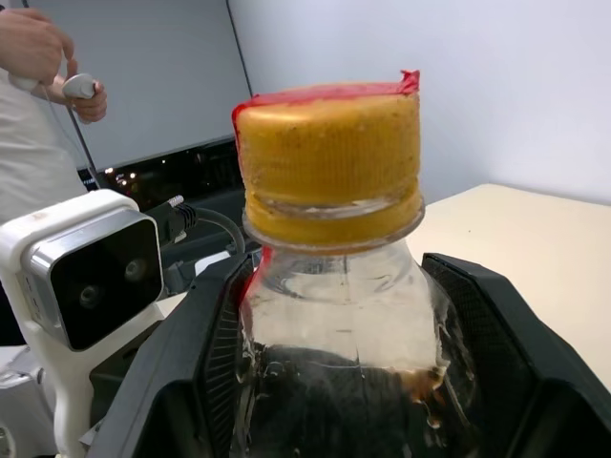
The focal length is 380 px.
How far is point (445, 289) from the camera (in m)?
0.084
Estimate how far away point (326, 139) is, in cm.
5.8
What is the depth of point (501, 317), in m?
0.068
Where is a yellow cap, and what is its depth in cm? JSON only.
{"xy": [329, 164], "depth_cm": 5.9}
